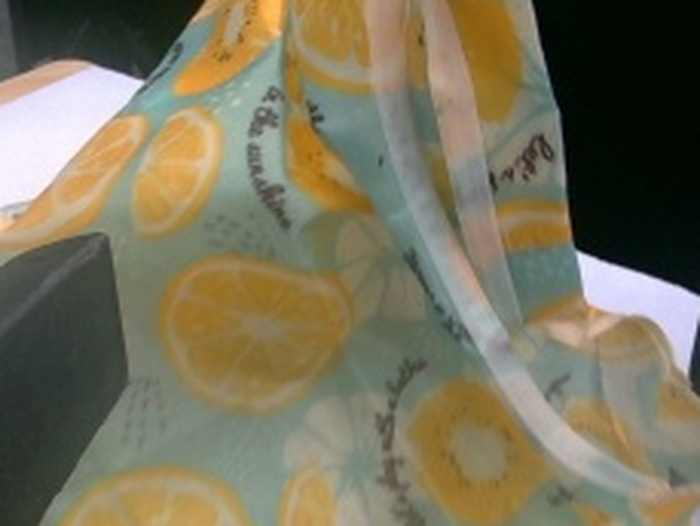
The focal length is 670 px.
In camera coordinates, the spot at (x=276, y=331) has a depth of 17 centimetres.
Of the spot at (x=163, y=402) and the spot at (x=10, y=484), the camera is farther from the spot at (x=163, y=402).
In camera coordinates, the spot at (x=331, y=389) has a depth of 18 centimetres.
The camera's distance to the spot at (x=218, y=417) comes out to 18 centimetres.
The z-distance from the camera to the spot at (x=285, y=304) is 17 centimetres.
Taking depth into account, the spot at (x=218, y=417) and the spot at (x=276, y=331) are 3 centimetres apart.
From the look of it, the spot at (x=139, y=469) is 17 centimetres from the camera.
